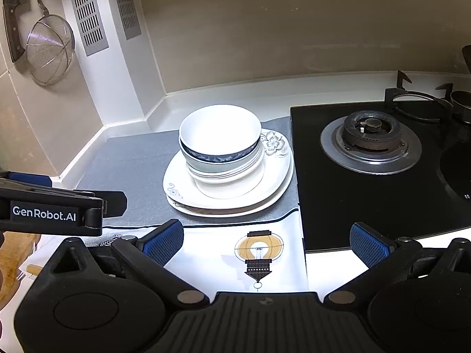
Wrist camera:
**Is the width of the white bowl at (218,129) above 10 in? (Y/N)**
N

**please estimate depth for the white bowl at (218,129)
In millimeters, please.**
355 mm

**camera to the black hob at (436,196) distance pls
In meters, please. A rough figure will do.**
0.35 m

